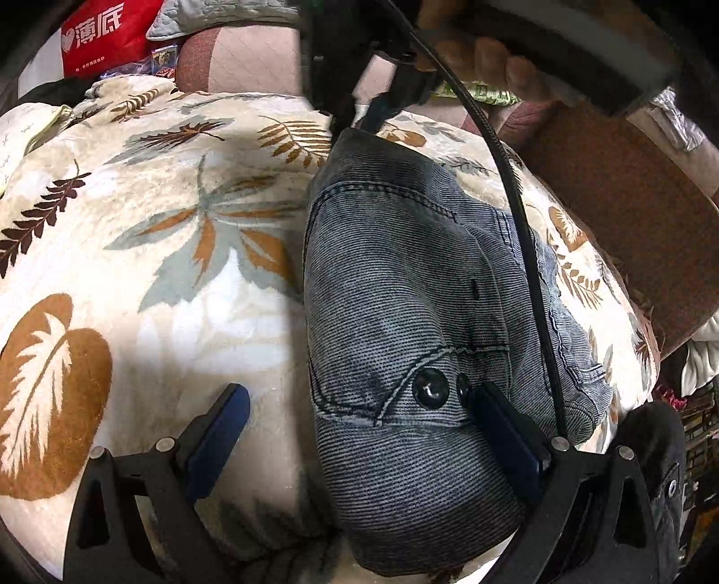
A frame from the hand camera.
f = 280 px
The spot at pixel (317, 281) lies at roughly 11.5 cm from the camera.
Ranking the spot at pixel (168, 291) and the spot at pixel (139, 344) by depth, the farther comes out as the spot at pixel (168, 291).
The real-world distance between the spot at pixel (139, 344) and the spot at pixel (263, 81) is approximately 57.9 cm.
The image puts the spot at pixel (503, 135) at a depth of 60.6 cm.
The range from the camera to the spot at pixel (233, 529) is 7.6 cm.
The camera depth at the spot at pixel (263, 81) is 40.2 cm.
The spot at pixel (366, 487) lies at roughly 7.4 cm from the camera.
